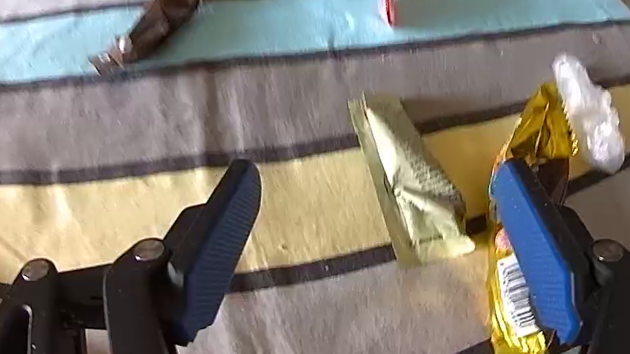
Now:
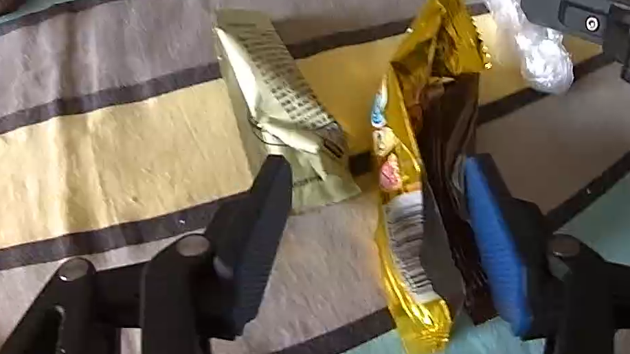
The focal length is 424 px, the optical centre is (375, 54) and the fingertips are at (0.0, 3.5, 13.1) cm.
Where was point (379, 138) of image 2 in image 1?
[494, 208]
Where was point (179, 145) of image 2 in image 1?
[323, 203]
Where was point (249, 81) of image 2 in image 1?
[390, 154]
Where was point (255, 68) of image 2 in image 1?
[397, 145]
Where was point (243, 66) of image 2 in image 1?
[386, 142]
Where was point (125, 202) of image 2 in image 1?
[274, 249]
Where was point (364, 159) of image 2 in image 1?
[479, 222]
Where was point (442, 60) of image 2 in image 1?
[542, 146]
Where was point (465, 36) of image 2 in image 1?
[559, 127]
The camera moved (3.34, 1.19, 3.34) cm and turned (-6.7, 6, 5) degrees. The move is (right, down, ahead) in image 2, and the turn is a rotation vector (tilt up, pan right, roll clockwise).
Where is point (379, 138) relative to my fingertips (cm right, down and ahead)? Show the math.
Same point in image 1: (494, 208)
Lens distortion: too large to triangulate
Depth by eye ≈ 12.5 cm
Right of the camera = (x − centre x) × depth / focal length = (379 − 375) × 12.5 / 424 = 0.1 cm
Down from the camera = (y − centre y) × depth / focal length = (138 − 54) × 12.5 / 424 = 2.5 cm
From the fingertips = (right, down, depth) − fingertips = (0.1, 2.5, 12.5) − (0.0, 3.5, 13.1) = (0.1, -1.0, -0.6) cm
Would closing now pinch that exact spot? maybe
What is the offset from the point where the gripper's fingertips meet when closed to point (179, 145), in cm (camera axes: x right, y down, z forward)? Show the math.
Same point in image 1: (323, 203)
Lens distortion: too large to triangulate
Depth by eye ≈ 13.0 cm
Right of the camera ≈ -6.6 cm
Down from the camera ≈ 3.1 cm
From the fingertips = (right, down, depth) − fingertips = (-6.6, 3.1, 13.0) − (0.0, 3.5, 13.1) = (-6.6, -0.4, -0.1) cm
Would closing now pinch that exact spot? no
